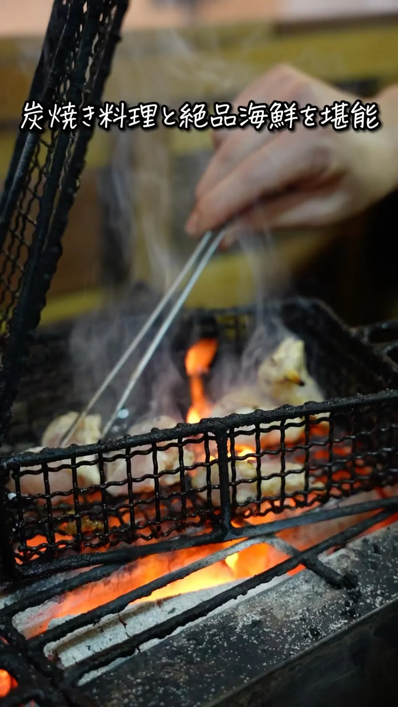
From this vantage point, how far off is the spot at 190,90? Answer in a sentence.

Looking through the camera, the spot at 190,90 is about 704 mm away.

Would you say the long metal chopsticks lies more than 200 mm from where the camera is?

Yes

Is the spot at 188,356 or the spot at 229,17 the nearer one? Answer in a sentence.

The nearer to the camera, of the spot at 188,356 and the spot at 229,17, is the spot at 188,356.

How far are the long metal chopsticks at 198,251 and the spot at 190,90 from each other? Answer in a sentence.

In the real scene, the long metal chopsticks at 198,251 and the spot at 190,90 are separated by 221 mm, point to point.

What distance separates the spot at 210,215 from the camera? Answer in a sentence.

The spot at 210,215 lies at roughly 529 mm from the camera.

